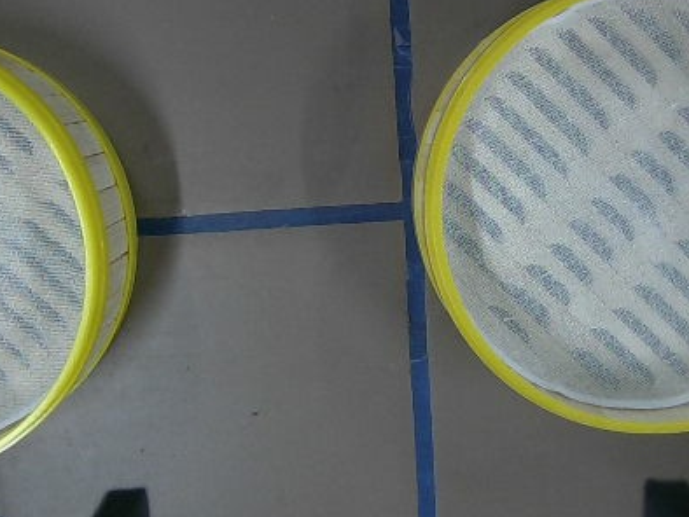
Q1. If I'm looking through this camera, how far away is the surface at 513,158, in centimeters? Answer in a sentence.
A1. The depth of the surface at 513,158 is 41.1 cm.

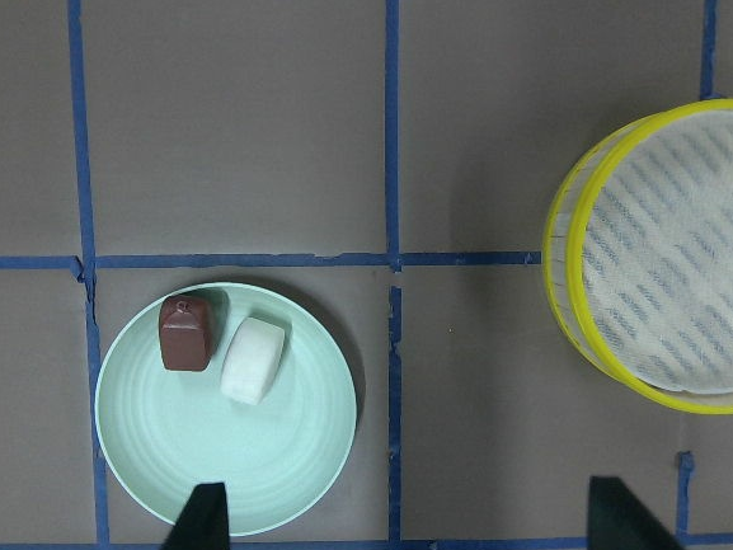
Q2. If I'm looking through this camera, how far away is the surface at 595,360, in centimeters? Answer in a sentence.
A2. The depth of the surface at 595,360 is 43.3 cm.

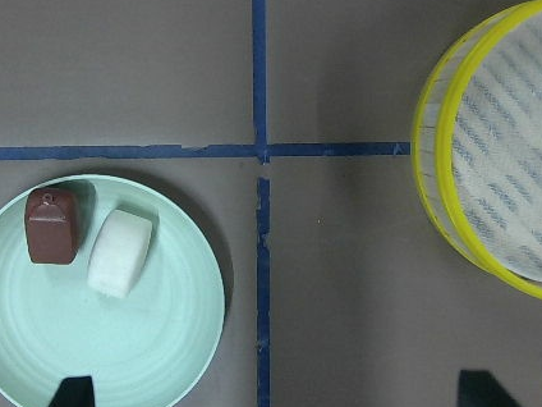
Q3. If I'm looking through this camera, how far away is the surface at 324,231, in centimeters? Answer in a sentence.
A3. The depth of the surface at 324,231 is 47.8 cm.

